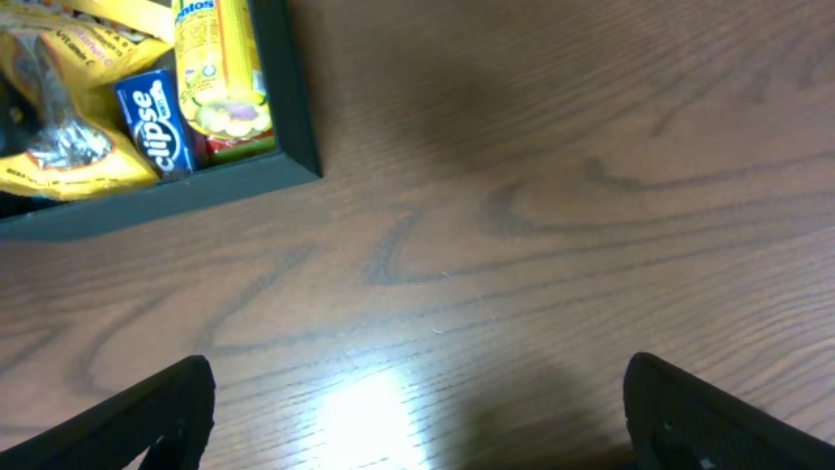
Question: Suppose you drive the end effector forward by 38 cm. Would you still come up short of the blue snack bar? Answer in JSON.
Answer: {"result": false}

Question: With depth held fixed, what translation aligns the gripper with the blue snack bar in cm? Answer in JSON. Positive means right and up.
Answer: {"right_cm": -16.0, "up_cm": 1.5}

